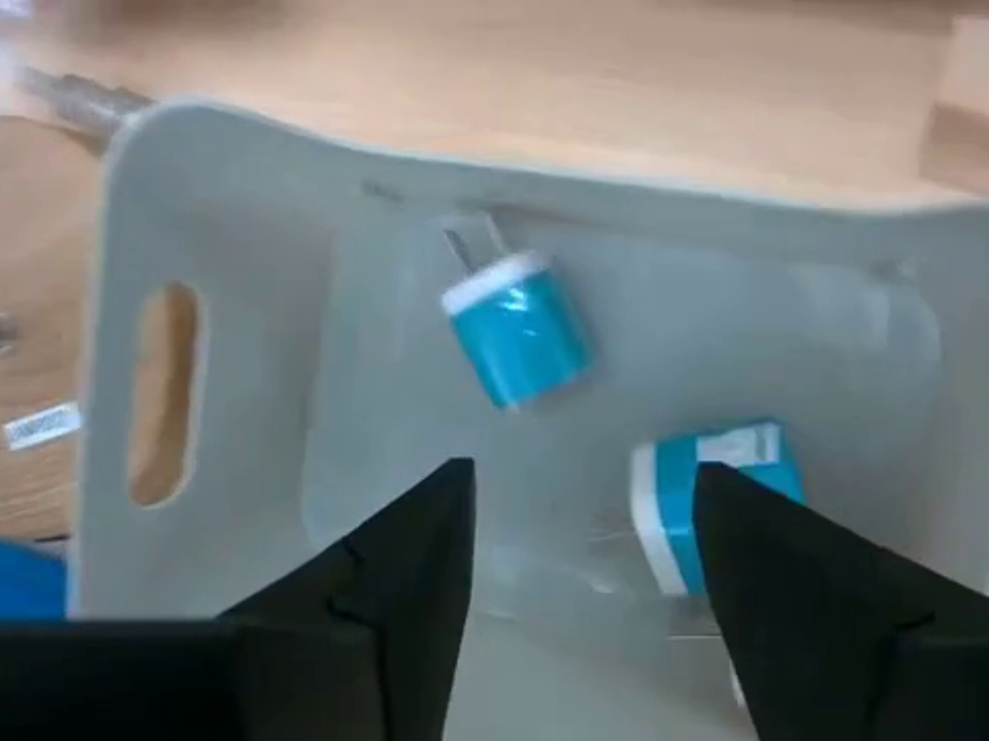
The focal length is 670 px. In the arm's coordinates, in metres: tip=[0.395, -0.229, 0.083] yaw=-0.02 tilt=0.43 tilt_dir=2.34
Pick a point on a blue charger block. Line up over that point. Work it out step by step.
Blue charger block: at (751, 445)
Where the gripper would land: (655, 420)
Offset right in the picture ≈ 0.025 m
Offset up in the picture ≈ -0.001 m
Picture right, in the arm's axes = (cos(yaw), sin(yaw)) = (cos(-0.02), sin(-0.02)) = (1.000, -0.020)
Picture up, in the arm's axes = (-sin(yaw), cos(yaw)) = (0.020, 1.000)
Move = offset right × picture right + offset up × picture up = 0.025 × (1.000, -0.020) + (-0.001) × (0.020, 1.000) = (0.025, -0.002) m
New position = tip + move = (0.395, -0.229) + (0.025, -0.002) = (0.420, -0.231) m
Length of the move = √(0.025² + (-0.002)²) = 0.025 m
Lined up before the move (within 0.02 m)? 0.025 ≥ 0.02, so no
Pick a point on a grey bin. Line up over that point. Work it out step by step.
Grey bin: at (950, 336)
Where the gripper would land: (655, 420)
Offset right in the picture ≈ 0.072 m
Offset up in the picture ≈ 0.025 m
Picture right, in the arm's axes = (cos(yaw), sin(yaw)) = (cos(-0.02), sin(-0.02)) = (1.000, -0.020)
Picture up, in the arm's axes = (-sin(yaw), cos(yaw)) = (0.020, 1.000)
Move = offset right × picture right + offset up × picture up = 0.072 × (1.000, -0.020) + 0.025 × (0.020, 1.000) = (0.072, 0.024) m
New position = tip + move = (0.395, -0.229) + (0.072, 0.024) = (0.467, -0.205) m
Length of the move = √(0.072² + 0.024²) = 0.076 m
Lined up before the move (within 0.02 m)? 0.076 ≥ 0.02, so no
